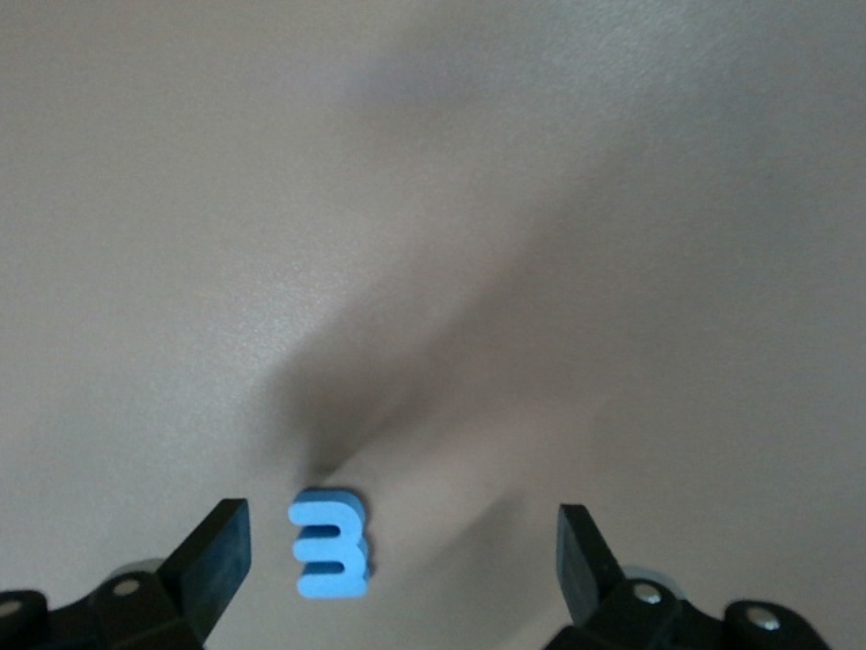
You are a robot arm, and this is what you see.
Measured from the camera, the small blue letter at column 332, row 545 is 17.5 cm away.
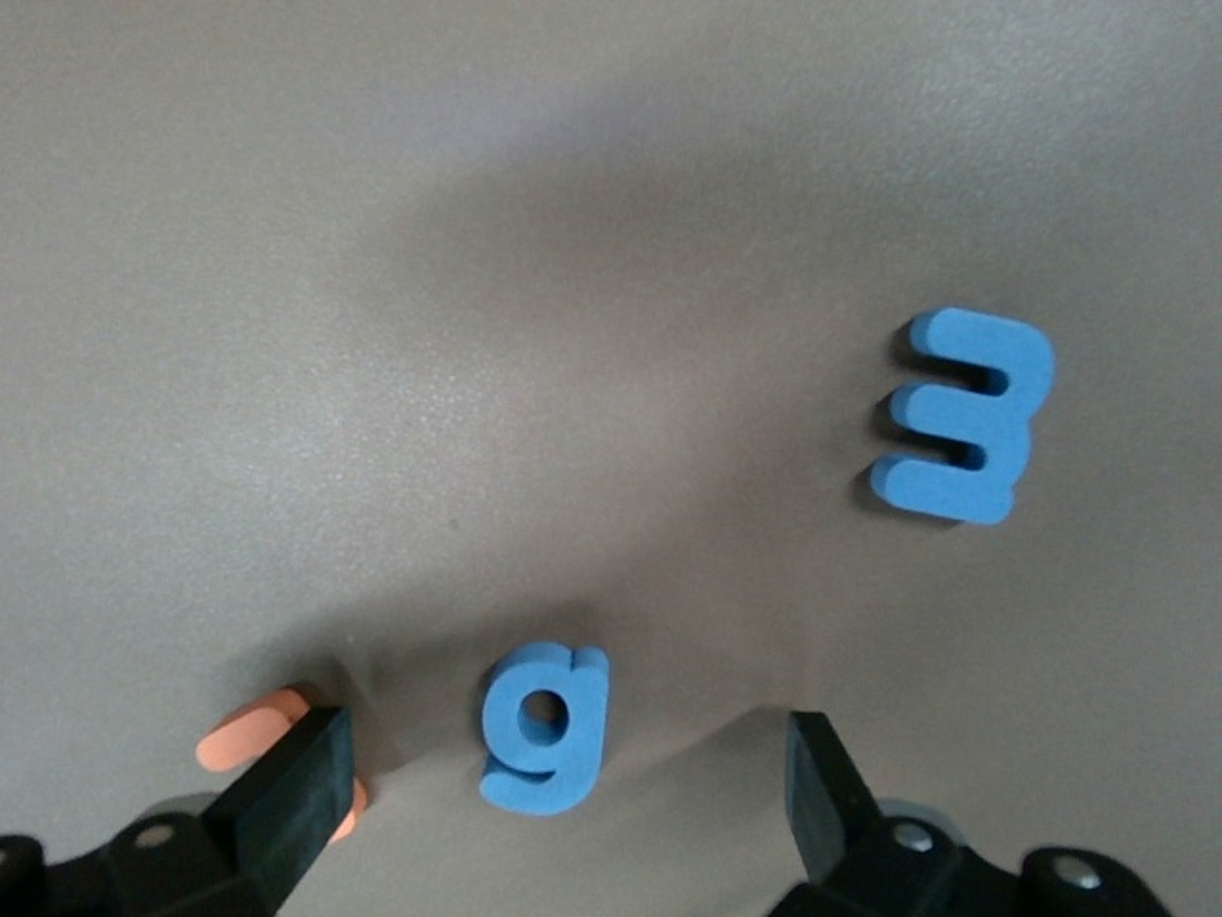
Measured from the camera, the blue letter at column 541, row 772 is 14.7 cm away.
